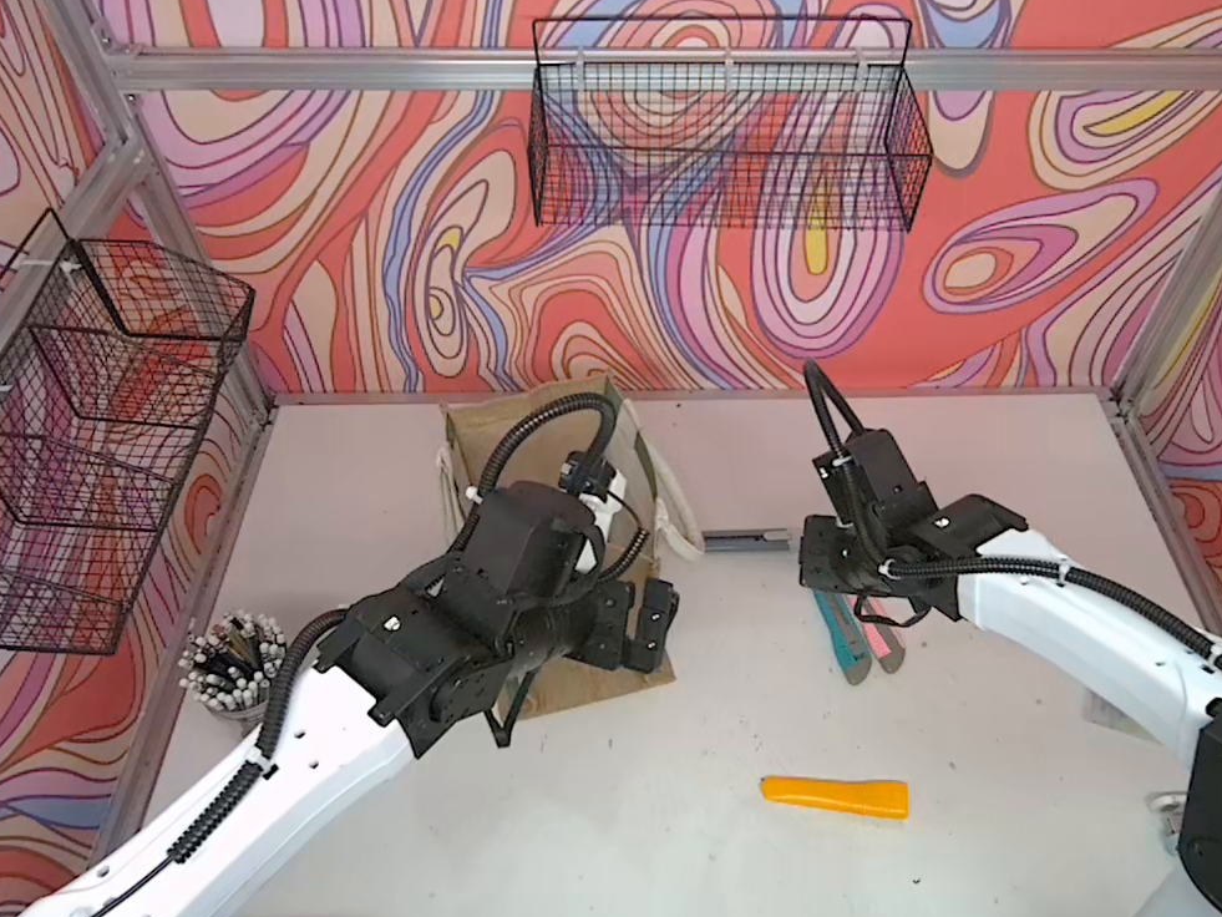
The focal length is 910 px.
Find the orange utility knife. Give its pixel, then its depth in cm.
(851, 798), 88.1 cm
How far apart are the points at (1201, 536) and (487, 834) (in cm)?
91.2
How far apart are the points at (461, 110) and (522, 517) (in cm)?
62.0
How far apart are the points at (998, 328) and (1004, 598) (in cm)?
70.6
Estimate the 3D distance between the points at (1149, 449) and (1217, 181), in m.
0.359
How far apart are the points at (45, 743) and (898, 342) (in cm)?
105.3
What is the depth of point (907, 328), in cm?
119.2
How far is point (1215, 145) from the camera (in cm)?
99.2
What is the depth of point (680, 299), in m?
1.154
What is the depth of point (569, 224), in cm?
107.9
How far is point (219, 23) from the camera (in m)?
0.892
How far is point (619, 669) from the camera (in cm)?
64.1
